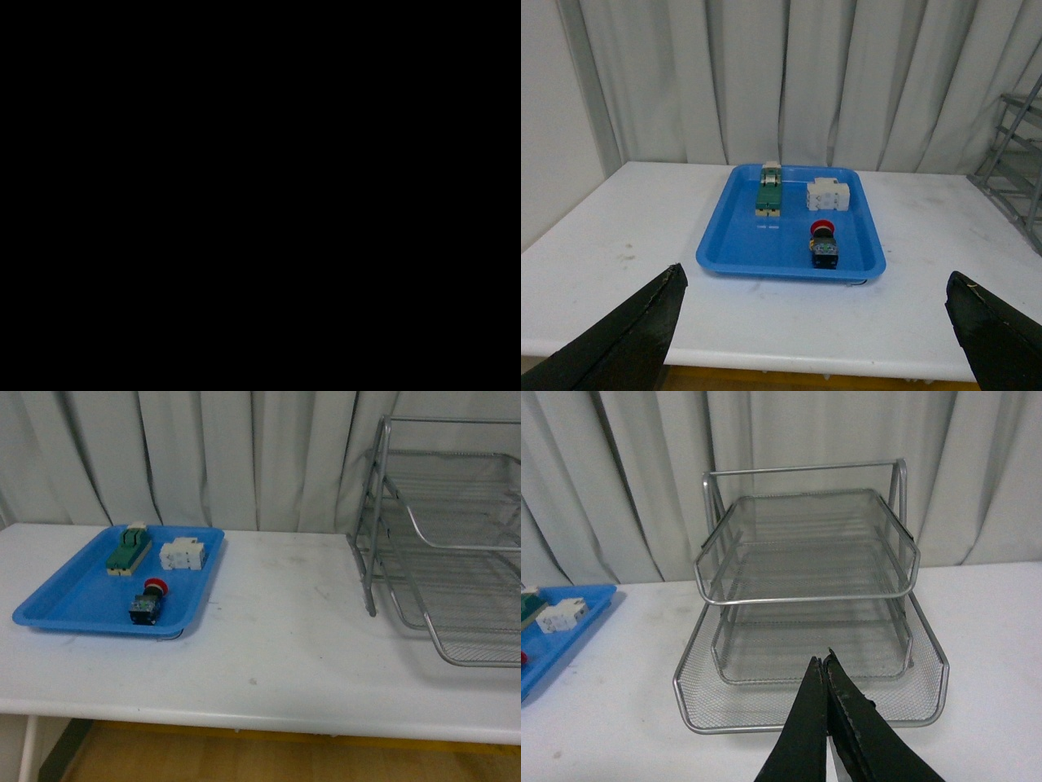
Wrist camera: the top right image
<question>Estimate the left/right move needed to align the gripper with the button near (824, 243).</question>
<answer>5.3 centimeters right, approximately.</answer>
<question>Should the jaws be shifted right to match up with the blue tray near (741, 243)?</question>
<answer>No.</answer>
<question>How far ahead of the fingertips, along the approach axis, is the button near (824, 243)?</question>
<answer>Looks like 29.6 centimeters.</answer>
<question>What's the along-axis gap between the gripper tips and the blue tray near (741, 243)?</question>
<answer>33.7 centimeters forward.</answer>
